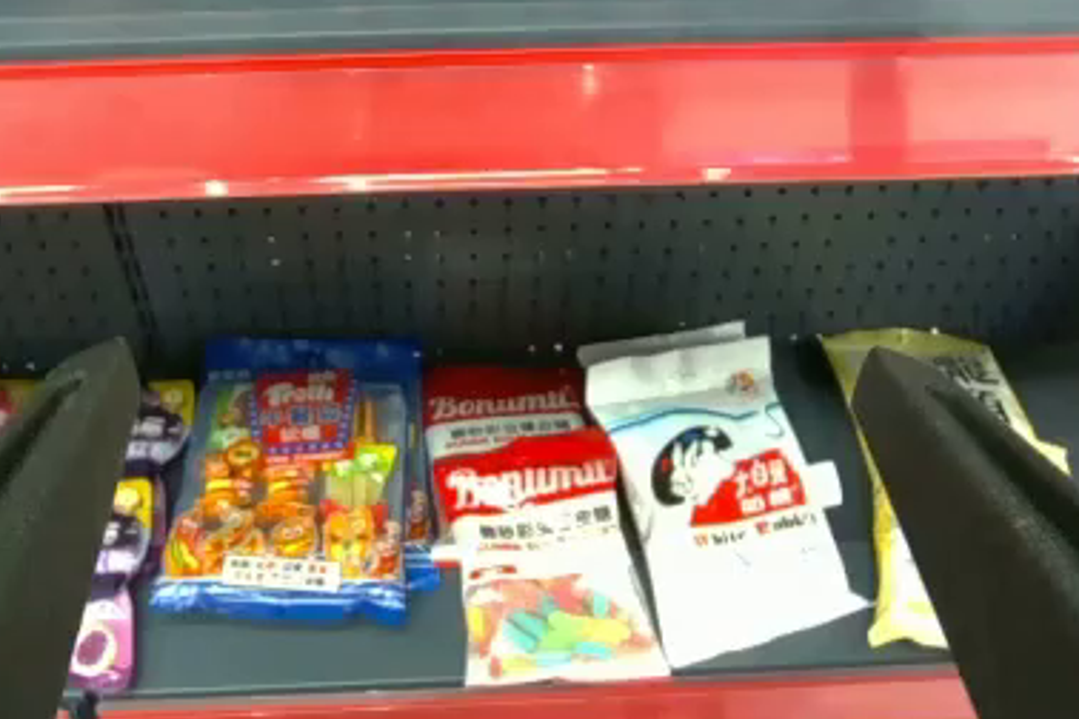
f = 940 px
<question>Is the snack bags at <292, 475>'s width under 90 millimetres? Write 1 for yes and 0 for no.</question>
<answer>0</answer>
<question>What's the distance to the snack bags at <292, 475> from the camera position in millimetres? No need to be exact. Spell it out.</question>
<answer>Six hundred forty-nine millimetres</answer>
